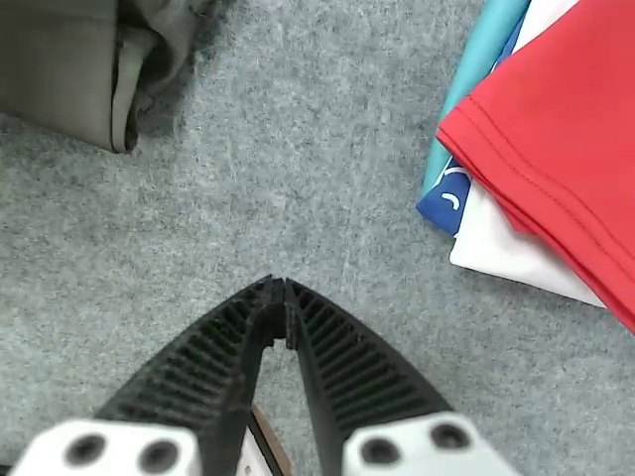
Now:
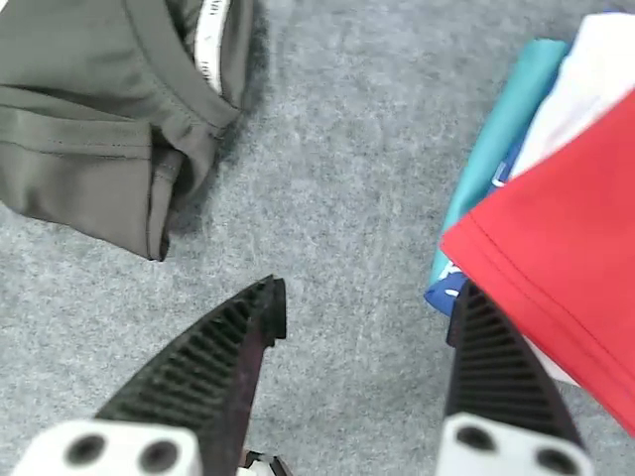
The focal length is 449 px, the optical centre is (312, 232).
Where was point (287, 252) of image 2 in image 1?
[268, 162]
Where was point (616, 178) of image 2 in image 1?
[617, 50]
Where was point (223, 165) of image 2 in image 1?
[199, 57]
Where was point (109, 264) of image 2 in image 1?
[64, 172]
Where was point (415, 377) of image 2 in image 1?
[405, 311]
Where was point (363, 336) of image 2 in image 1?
[350, 263]
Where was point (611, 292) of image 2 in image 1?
[618, 173]
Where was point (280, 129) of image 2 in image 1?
[261, 21]
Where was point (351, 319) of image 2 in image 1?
[337, 243]
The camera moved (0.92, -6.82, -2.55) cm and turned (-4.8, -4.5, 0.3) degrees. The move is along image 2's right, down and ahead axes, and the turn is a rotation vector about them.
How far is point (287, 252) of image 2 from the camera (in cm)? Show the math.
Match in image 1: (268, 162)
Lens distortion: small
With the camera's turn undone = (268, 162) rotated by (4.8, 4.5, -0.3) degrees = (303, 123)
Disparity in y = 123 - 252 = -129 px
Pixels from centre = 123 - 232 = -109 px
Depth = (focal length * move down - pixels from centre * move ahead) / disparity = (449 * (-6.82) - (-109) * (-2.55)) / (-129) = (-3062.18 - 277.95) / (-129) = -3340.13 / (-129) = 25.9 cm
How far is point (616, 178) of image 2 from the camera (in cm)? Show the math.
Match in image 1: (617, 50)
Lens distortion: small
With the camera's turn undone = (617, 50) rotated by (4.8, 4.5, -0.3) degrees = (685, -10)
Disparity in y = -10 - 178 = -188 px
Pixels from centre = -10 - 232 = -242 px
Depth = (focal length * move down - pixels from centre * move ahead) / disparity = (449 * (-6.82) - (-242) * (-2.55)) / (-188) = (-3062.18 - 617.1) / (-188) = -3679.28 / (-188) = 19.6 cm
